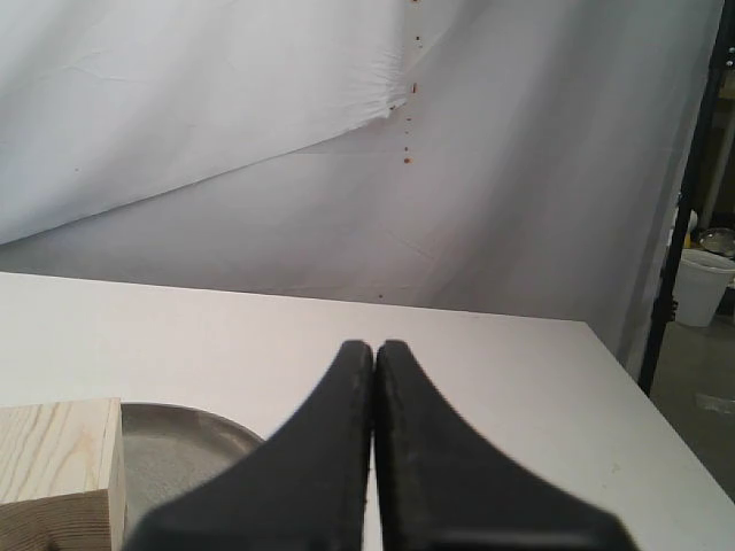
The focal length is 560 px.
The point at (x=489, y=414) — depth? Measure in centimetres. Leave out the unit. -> 51.9
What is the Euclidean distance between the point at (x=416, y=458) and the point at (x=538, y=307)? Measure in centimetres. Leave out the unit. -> 103.1
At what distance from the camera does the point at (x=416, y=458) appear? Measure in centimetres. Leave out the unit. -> 7.1
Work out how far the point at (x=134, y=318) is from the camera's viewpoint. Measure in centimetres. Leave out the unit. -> 61.2
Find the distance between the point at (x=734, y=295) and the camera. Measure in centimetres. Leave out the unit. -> 282.5
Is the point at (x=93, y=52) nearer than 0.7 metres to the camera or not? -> No.
